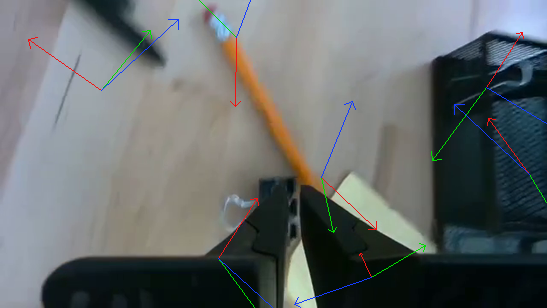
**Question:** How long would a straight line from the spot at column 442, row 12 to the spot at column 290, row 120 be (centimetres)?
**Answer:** 13.4 cm

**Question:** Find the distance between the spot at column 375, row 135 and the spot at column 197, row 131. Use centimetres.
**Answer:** 10.2 cm

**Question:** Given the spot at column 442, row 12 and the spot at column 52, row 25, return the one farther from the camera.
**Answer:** the spot at column 442, row 12

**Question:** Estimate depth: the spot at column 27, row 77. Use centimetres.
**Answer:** 12.7 cm

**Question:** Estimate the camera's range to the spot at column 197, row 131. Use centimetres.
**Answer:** 14.2 cm

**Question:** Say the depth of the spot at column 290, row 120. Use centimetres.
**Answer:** 15.4 cm

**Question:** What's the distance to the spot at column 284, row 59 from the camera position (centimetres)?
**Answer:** 15.7 cm

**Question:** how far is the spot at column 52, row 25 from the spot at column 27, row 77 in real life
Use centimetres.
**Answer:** 2.8 cm

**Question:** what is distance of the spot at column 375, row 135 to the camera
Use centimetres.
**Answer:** 16.6 cm

